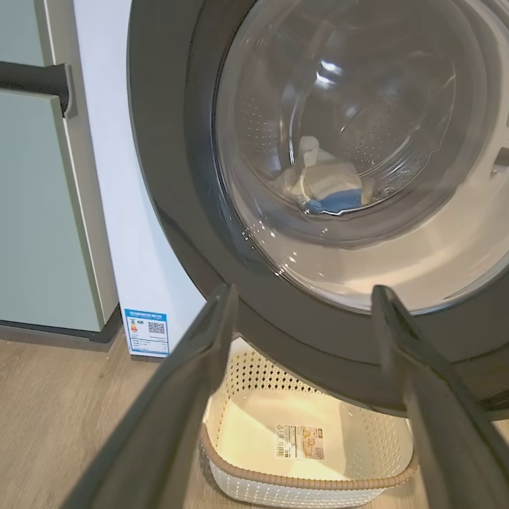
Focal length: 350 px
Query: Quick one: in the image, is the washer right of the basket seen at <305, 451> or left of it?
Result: right
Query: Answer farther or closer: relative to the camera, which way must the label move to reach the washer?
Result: closer
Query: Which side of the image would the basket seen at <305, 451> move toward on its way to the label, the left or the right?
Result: left
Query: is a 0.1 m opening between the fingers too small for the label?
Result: no
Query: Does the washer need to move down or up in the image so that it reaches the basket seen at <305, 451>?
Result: down
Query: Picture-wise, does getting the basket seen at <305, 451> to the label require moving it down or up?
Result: up
